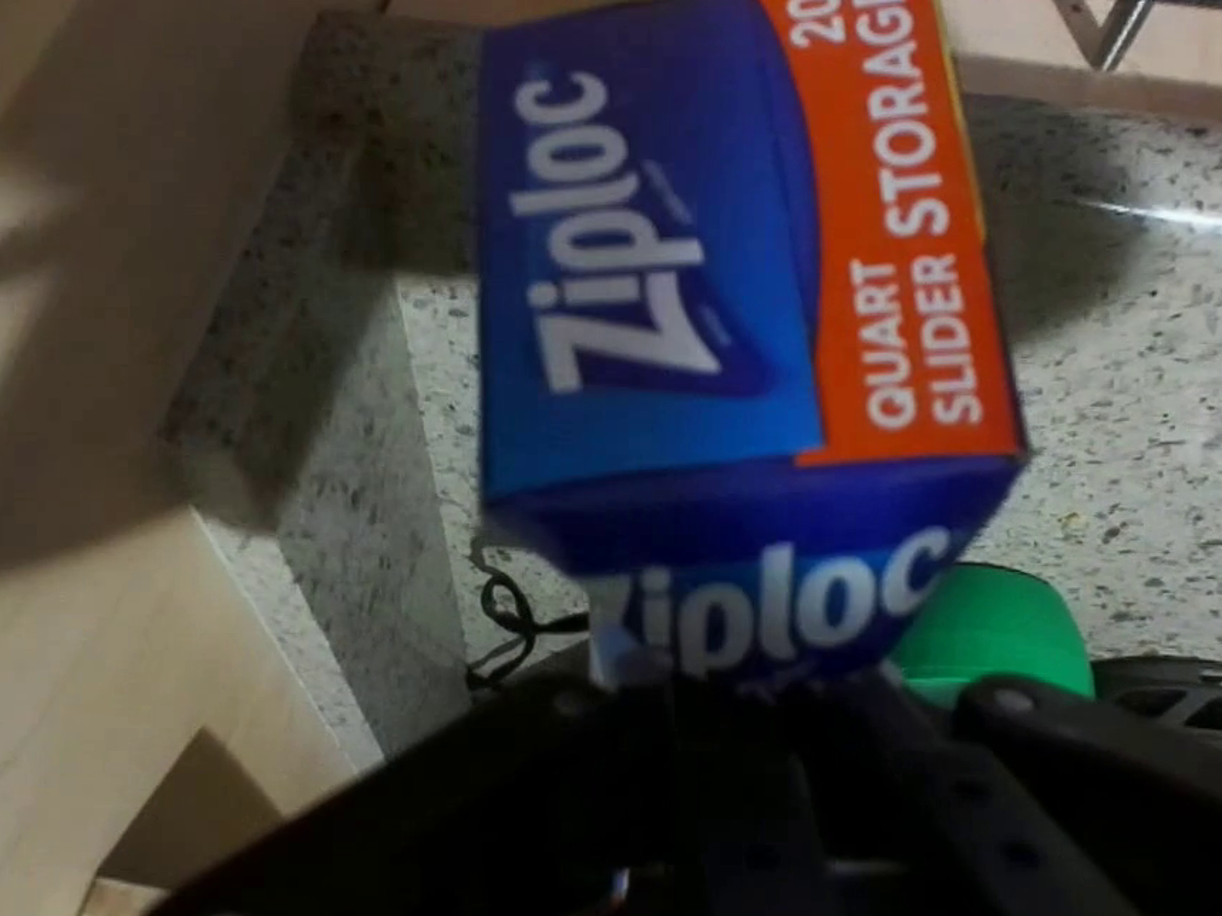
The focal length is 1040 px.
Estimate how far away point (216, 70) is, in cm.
22.9
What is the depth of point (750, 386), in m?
0.10
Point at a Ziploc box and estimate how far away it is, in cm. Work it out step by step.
Location: (758, 445)
Opposite edges: (483, 345), (1001, 336)
Span in the image = √((1001 - 483)² + (345 - 336)²) = 518 px
Real span ≈ 4.8 cm
Distance from the camera = focal length · real span / span in the image = 1040 · 4.8 / 518 = 9.6 cm
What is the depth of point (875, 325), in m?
0.10
